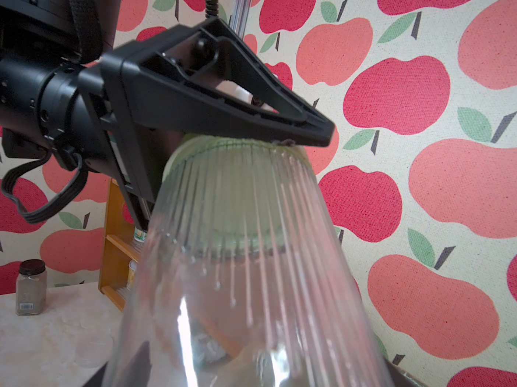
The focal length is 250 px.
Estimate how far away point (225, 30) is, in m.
0.125
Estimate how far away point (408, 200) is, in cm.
46.0
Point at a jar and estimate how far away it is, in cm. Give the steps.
Location: (31, 283)
Edge pixels: (31, 314), (32, 259)
Apparent span = √((32 - 31)² + (314 - 259)²) = 55 px
Physical span ≈ 11.3 cm
Distance from the camera = focal length × physical span / apparent span = 250 × 11.3 / 55 = 51.4 cm
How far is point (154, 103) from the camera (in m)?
0.098
